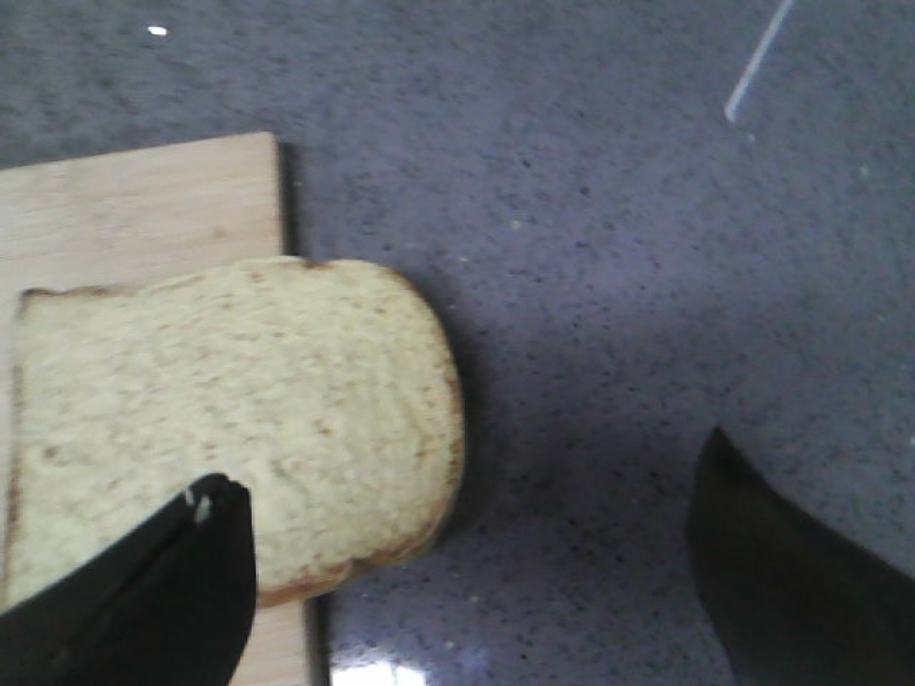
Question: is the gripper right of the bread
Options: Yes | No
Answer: Yes

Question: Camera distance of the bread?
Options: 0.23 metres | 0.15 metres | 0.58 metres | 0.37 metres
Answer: 0.23 metres

